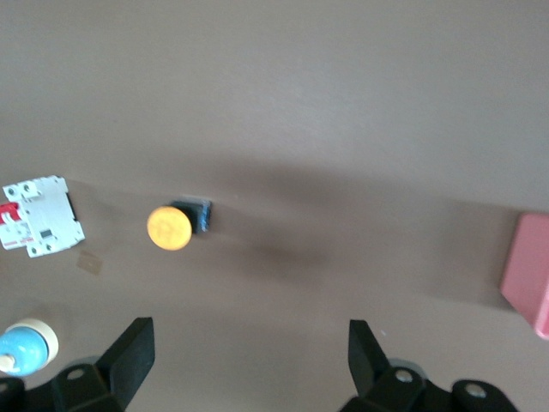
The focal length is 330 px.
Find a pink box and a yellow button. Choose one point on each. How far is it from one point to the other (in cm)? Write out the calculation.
Pink box: pixel (525, 283), depth ≈ 31.6 cm
Yellow button: pixel (168, 225), depth ≈ 29.2 cm
Gap across the image ≈ 34.0 cm
Depth gap = 31.6 − 29.2 = 2.4 cm
Straight-line distance = √(gap across the image² + depth gap²) = √(34.0² + 2.4²) = 34.1 cm
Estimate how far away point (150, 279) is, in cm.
38.6
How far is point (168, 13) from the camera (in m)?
0.329
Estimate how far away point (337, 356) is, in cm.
38.7
